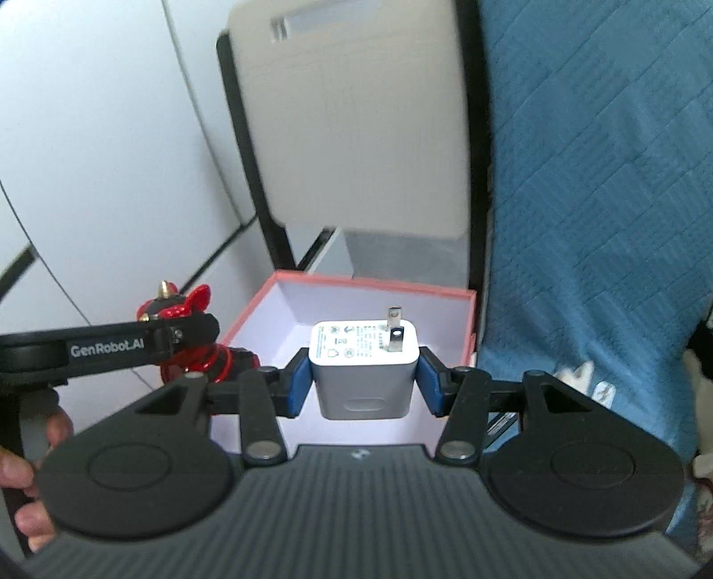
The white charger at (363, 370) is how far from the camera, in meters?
0.123 m
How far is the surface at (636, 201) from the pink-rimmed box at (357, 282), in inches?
15.2 in
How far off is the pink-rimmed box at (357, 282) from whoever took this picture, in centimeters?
47.3 cm
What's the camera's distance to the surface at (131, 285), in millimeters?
437 mm
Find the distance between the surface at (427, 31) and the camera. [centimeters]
26.8 cm
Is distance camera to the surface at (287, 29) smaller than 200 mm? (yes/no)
no
